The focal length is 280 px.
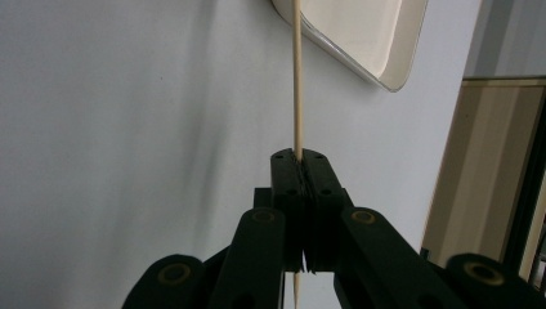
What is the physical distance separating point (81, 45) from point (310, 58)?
0.113 metres

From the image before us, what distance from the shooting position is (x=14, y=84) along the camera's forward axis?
2.99 inches

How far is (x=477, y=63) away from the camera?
4.171 feet

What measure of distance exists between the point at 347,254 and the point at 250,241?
24 mm

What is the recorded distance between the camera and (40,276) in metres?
0.087

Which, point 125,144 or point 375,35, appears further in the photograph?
point 375,35

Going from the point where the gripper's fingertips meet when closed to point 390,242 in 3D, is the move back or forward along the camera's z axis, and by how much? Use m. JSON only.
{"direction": "back", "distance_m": 0.052}

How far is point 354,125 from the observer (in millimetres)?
207

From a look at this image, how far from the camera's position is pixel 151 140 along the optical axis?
10.5 centimetres

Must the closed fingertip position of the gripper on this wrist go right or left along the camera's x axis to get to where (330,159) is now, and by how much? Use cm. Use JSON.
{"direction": "right", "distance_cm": 3.1}

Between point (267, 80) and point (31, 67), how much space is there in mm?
91

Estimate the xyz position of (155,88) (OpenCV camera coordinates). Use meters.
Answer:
(-0.043, -0.024, 0.102)

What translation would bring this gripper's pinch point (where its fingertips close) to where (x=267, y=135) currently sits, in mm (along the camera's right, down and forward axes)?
(-12, -16, 34)

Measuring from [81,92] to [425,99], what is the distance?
314 mm

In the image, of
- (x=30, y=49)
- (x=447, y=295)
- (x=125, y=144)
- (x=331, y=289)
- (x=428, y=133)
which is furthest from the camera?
(x=428, y=133)

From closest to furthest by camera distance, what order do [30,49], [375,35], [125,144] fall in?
[30,49] < [125,144] < [375,35]

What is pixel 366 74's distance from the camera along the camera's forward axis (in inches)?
6.74

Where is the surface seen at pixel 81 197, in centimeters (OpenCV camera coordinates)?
(-6.3, 1.4, 9.1)

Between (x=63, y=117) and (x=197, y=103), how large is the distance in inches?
1.81

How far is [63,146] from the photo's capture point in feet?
0.281

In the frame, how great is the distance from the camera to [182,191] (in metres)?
0.117

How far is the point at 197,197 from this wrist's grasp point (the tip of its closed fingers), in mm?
45

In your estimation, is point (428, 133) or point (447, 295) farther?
point (428, 133)

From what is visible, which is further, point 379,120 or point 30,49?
point 379,120

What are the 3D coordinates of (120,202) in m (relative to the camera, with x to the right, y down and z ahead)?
(-0.055, 0.018, 0.100)

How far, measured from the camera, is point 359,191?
0.232 metres

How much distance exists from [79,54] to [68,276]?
0.072m
